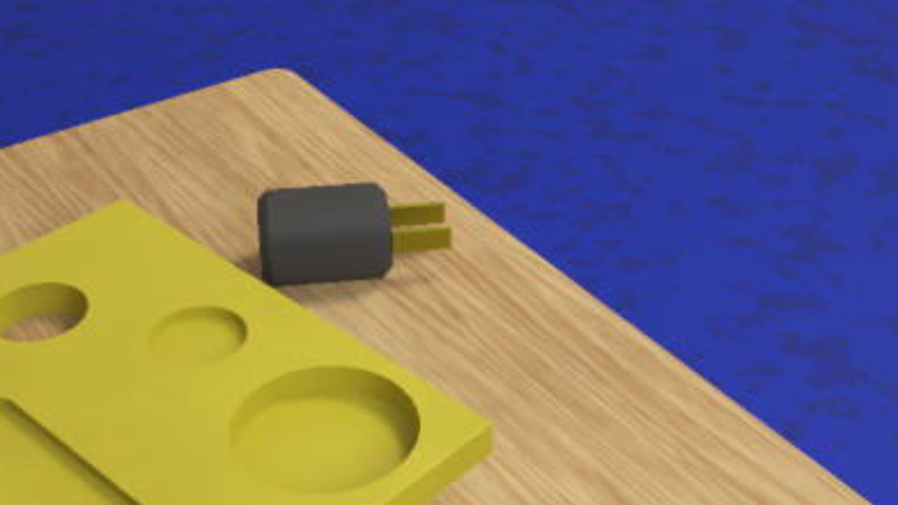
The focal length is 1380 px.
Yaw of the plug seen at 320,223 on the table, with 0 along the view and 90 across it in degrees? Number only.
82

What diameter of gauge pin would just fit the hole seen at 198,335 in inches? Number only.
1.0

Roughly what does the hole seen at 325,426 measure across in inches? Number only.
1.7

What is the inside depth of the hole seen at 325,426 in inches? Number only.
0.3

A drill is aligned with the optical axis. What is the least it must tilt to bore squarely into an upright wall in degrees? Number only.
35

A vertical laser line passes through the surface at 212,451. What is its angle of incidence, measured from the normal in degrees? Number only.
0

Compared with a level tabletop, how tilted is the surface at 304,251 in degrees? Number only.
87

